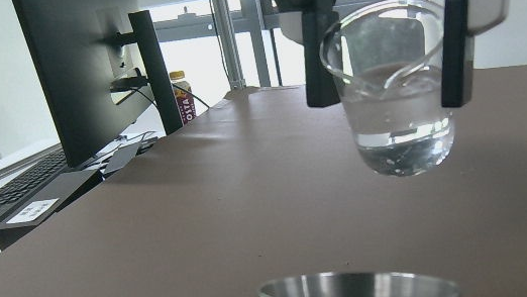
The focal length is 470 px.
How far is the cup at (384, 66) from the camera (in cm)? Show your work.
True span ≈ 6.7 cm
Endpoints: (378, 4), (395, 174)
Span in the image = √((395 − 378)² + (174 − 4)²) = 171 px
Distance from the camera = focal length × true span ÷ span in the image = 470 × 6.7 ÷ 171 = 18.4 cm
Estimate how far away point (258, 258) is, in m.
0.487
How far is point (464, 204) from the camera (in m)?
0.527
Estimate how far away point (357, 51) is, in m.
0.181
